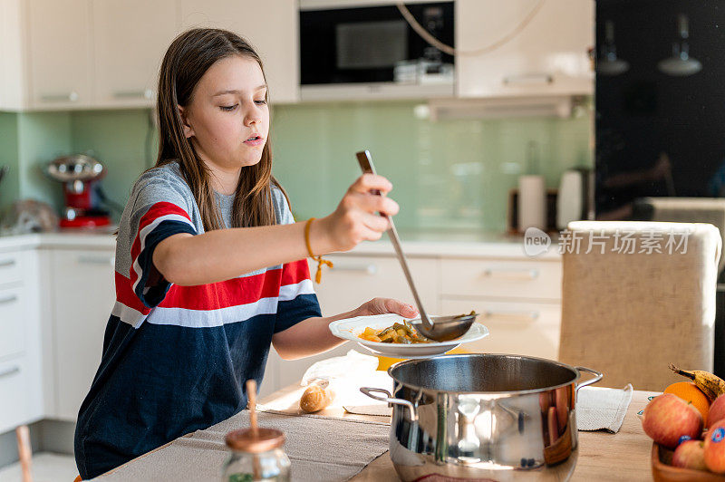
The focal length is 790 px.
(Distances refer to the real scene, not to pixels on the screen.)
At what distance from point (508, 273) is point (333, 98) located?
98 centimetres

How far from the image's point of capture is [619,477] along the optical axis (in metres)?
0.89

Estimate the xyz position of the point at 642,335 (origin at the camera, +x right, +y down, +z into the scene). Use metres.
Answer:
(0.62, 0.21, 1.76)

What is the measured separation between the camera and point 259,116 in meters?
1.25

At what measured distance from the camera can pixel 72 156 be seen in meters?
3.55

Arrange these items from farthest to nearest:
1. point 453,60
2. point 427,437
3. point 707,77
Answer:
point 453,60, point 707,77, point 427,437

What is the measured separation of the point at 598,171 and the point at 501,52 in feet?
2.40

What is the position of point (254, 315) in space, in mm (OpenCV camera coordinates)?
(-189, 131, 1383)

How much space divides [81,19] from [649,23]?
7.76 feet

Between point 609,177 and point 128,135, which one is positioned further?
point 128,135

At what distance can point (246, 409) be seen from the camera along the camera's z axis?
1.22 metres

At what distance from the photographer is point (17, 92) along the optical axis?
349cm

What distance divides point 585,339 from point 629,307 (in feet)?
0.40

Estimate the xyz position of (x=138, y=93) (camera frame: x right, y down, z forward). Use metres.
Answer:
(-0.95, -0.62, 3.34)

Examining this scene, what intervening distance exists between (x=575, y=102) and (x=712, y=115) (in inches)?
36.7

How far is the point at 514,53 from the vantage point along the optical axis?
288cm

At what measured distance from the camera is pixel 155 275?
103 centimetres

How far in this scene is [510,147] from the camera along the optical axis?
129 inches

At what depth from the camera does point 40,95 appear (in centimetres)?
349

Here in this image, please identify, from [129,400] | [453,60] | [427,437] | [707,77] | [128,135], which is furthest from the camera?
[128,135]

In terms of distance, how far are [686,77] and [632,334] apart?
891 millimetres

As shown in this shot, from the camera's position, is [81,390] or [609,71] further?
[81,390]

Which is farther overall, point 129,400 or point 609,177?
point 609,177
